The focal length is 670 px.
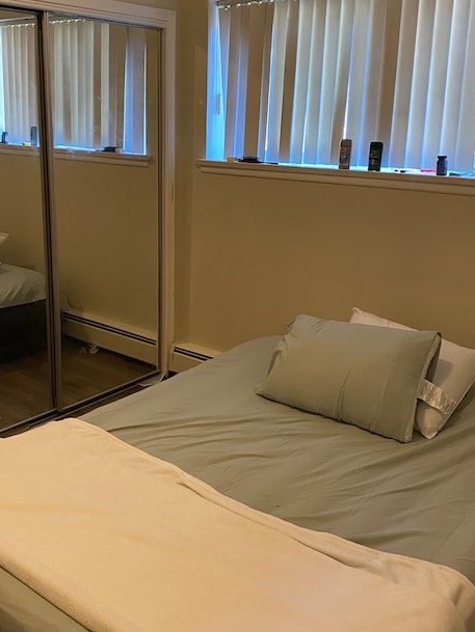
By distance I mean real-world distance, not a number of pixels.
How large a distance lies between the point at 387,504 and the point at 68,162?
2.06m

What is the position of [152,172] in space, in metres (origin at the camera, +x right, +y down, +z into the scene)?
(-0.44, -0.75, 3.44)

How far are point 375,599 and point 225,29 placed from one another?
272 centimetres

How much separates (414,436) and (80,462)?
1.07 metres

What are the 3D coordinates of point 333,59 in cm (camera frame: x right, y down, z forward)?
(42, -114, 292)

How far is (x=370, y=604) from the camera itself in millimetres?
1439

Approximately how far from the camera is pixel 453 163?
2.71 metres

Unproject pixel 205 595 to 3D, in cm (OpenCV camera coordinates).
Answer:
(-7, 59, 145)

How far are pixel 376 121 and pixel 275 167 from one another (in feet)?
1.67

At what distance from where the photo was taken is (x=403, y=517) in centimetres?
181

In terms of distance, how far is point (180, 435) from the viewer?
2.14m

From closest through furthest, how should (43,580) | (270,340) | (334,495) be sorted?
(43,580) → (334,495) → (270,340)

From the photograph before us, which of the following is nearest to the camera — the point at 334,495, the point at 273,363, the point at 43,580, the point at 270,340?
the point at 43,580

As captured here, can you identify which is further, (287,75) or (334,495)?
(287,75)

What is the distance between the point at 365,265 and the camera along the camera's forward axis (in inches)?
116

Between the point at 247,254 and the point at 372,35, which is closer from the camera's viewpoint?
the point at 372,35

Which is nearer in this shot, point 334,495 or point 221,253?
point 334,495

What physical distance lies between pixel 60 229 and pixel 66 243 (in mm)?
76

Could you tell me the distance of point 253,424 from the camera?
7.37ft

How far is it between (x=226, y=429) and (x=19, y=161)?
1.51m

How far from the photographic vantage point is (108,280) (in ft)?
11.1

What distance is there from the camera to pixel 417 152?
2796mm

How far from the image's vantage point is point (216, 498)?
1.79m
